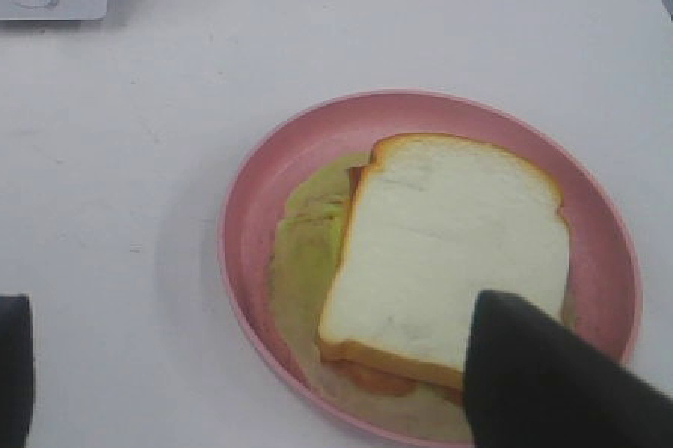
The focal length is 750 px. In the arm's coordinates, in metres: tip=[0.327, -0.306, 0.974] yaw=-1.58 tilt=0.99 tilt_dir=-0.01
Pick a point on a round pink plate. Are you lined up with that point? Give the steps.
Round pink plate: pixel (254, 198)
Where the gripper would land if lowered vertically: below the image
Offset right in the image ~ 0.009 m
Offset up in the image ~ 0.179 m
Image right, in the arm's axes = (cos(yaw), sin(yaw)) = (cos(-1.58), sin(-1.58)) = (-0.009, -1.000)
Image up, in the arm's axes = (-sin(yaw), cos(yaw)) = (1.000, -0.009)
Move = offset right * image right + offset up * image up = 0.009 * (-0.009, -1.000) + 0.179 * (1.000, -0.009) = (0.179, -0.011) m
Goal = tip + move = (0.327, -0.306) + (0.179, -0.011) = (0.506, -0.317) m
Length of the move = sqrt(0.179**2 + (-0.011)**2) = 0.179 m
Lined up (within 0.02 m)? 0.179 >= 0.02, so no
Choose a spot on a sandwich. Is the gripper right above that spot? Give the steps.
Sandwich: pixel (448, 249)
Where the gripper would land if lowered vertically: below the image
Offset right in the image ~ 0.100 m
Offset up in the image ~ 0.127 m
Image right, in the arm's axes = (cos(yaw), sin(yaw)) = (cos(-1.58), sin(-1.58)) = (-0.009, -1.000)
Image up, in the arm's axes = (-sin(yaw), cos(yaw)) = (1.000, -0.009)
Move = offset right * image right + offset up * image up = 0.100 * (-0.009, -1.000) + 0.127 * (1.000, -0.009) = (0.126, -0.101) m
Goal = tip + move = (0.327, -0.306) + (0.126, -0.101) = (0.453, -0.407) m
Length of the move = sqrt(0.126**2 + (-0.101)**2) = 0.161 m
Lined up (within 0.02 m)? 0.161 >= 0.02, so no
